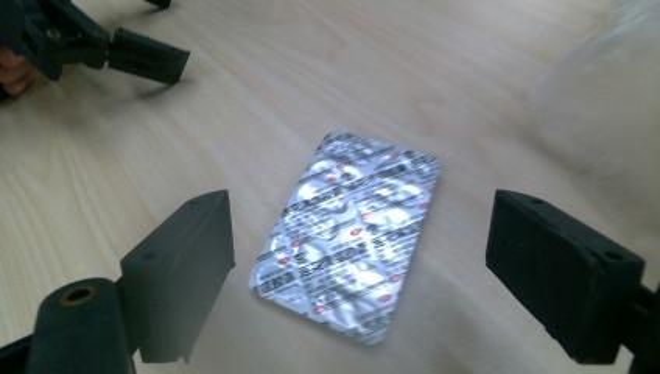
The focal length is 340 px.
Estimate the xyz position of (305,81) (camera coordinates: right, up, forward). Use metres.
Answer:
(-0.014, 0.064, 0.206)

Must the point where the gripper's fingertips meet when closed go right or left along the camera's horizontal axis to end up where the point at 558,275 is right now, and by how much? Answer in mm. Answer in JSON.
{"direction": "right", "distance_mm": 40}

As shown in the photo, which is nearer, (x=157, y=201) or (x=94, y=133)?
(x=157, y=201)

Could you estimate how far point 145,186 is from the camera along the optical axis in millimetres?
180

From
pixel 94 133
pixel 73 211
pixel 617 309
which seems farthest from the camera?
pixel 94 133

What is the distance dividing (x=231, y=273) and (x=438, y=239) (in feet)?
0.30

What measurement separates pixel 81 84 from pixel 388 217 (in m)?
0.23

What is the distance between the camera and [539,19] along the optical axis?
20.8 cm

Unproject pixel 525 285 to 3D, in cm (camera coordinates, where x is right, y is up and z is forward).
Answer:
(4.8, -2.4, 8.3)

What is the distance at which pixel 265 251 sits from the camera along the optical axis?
0.14 meters

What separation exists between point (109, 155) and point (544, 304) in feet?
0.71

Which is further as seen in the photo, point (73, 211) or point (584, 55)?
point (73, 211)

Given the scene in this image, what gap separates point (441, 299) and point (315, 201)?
0.07 metres

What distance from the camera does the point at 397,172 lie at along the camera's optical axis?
15.4cm

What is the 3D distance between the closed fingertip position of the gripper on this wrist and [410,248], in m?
0.04

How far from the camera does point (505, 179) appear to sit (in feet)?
0.51

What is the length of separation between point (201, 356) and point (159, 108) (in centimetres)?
15.0

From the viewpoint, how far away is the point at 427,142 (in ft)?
0.56

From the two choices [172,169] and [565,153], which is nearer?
[565,153]

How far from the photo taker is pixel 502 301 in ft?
0.42

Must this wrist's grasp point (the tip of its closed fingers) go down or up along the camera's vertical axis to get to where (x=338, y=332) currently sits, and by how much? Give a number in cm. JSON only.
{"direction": "down", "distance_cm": 5.0}

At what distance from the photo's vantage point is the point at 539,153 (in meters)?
0.16

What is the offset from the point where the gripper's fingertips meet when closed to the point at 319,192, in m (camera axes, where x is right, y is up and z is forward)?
(-0.013, 0.004, 0.040)

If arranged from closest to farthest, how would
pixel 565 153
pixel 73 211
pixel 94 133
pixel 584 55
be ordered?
pixel 584 55 < pixel 565 153 < pixel 73 211 < pixel 94 133

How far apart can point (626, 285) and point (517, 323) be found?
7.1 cm

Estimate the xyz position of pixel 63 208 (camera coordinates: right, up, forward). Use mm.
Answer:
(-141, -11, 178)

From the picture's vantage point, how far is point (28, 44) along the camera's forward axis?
0.16m
